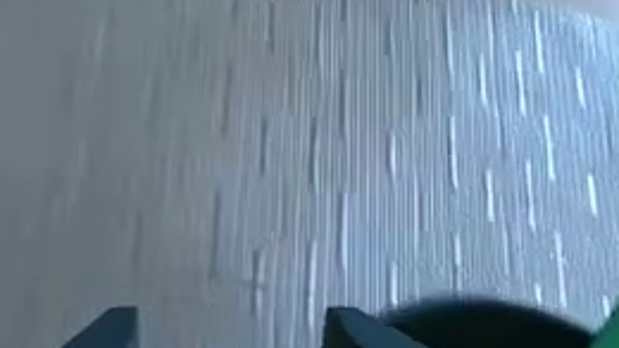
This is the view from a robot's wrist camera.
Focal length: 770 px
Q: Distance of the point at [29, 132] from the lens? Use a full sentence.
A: The z-distance from the camera to the point at [29, 132] is 25.6 cm.
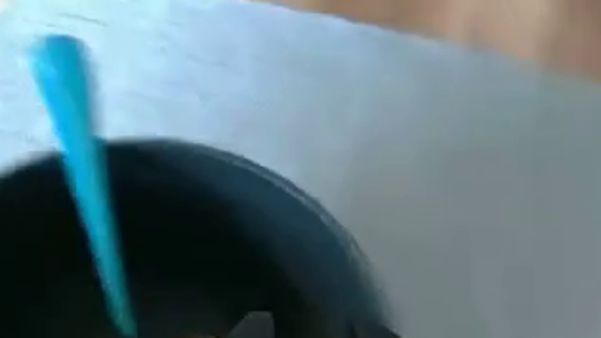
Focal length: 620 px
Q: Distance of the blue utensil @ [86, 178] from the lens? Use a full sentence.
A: The z-distance from the camera to the blue utensil @ [86, 178] is 18.8 cm.
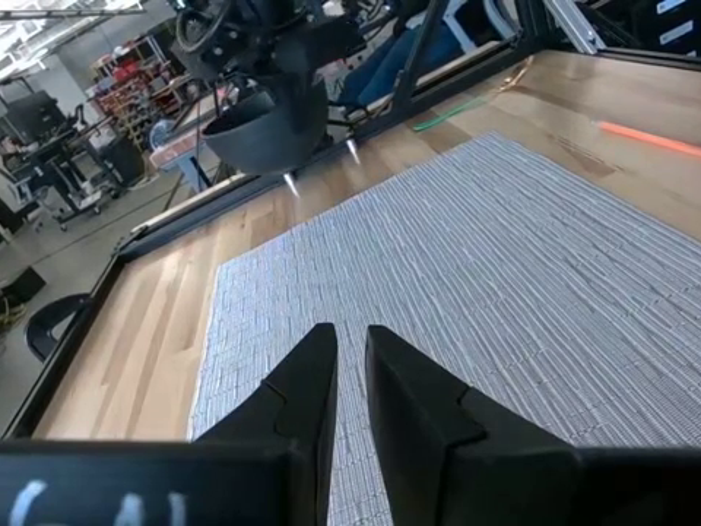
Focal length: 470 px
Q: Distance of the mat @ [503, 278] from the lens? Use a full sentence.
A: The z-distance from the camera to the mat @ [503, 278] is 34.5 cm.
